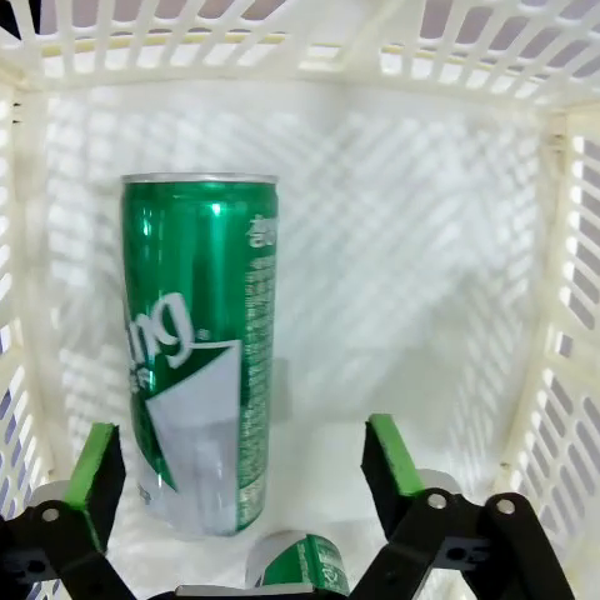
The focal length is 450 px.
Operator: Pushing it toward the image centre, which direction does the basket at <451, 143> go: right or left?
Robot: Left.
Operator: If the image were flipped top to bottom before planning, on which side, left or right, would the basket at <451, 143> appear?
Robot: Right.
